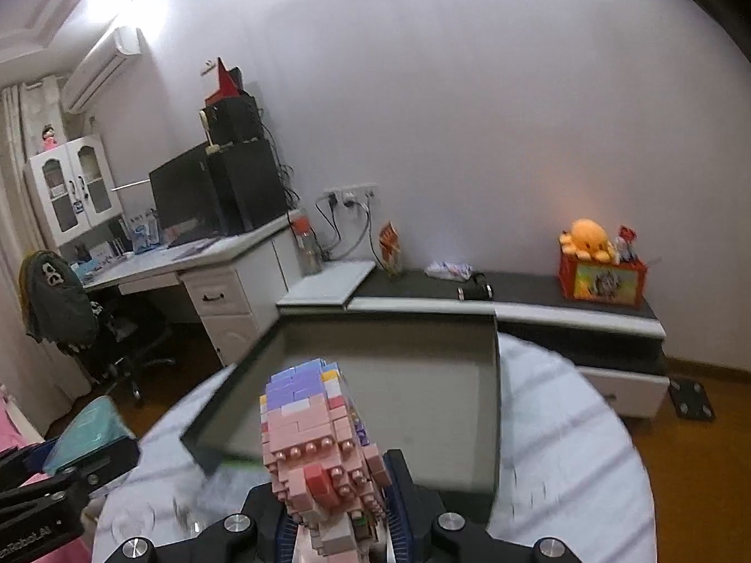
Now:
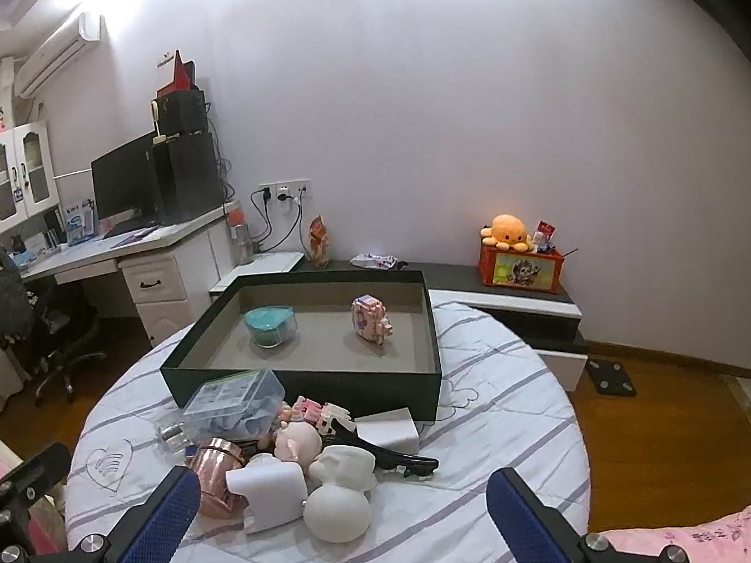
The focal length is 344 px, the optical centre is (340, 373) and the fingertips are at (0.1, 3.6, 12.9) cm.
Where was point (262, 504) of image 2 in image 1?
out of view
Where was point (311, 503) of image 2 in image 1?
out of view
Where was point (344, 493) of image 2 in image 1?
out of view
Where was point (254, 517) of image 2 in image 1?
out of view
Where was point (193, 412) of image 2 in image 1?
[204, 505]
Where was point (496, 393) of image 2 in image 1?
[566, 487]
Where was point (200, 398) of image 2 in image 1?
[215, 487]
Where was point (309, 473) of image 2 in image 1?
out of view
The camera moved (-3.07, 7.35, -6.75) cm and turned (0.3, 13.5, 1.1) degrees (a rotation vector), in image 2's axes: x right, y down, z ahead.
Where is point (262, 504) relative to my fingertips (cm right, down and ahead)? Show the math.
Match in image 1: out of view, so can't triangulate
Estimated depth ≈ 22.3 cm
Right of the camera ≈ -5.5 cm
Down from the camera ≈ 9.1 cm
Offset = (right, down, depth) - fingertips = (-5.5, 9.1, 22.3) - (0.1, 3.6, 12.9) = (-5.6, 5.5, 9.4) cm
Between the fingers? no
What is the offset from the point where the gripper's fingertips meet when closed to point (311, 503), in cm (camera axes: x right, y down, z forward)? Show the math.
Match in image 1: out of view, so can't triangulate
Estimated depth ≈ 22.3 cm
Right of the camera ≈ -2.0 cm
Down from the camera ≈ 8.9 cm
Offset = (right, down, depth) - fingertips = (-2.0, 8.9, 22.3) - (0.1, 3.6, 12.9) = (-2.1, 5.3, 9.4) cm
Between the fingers? no
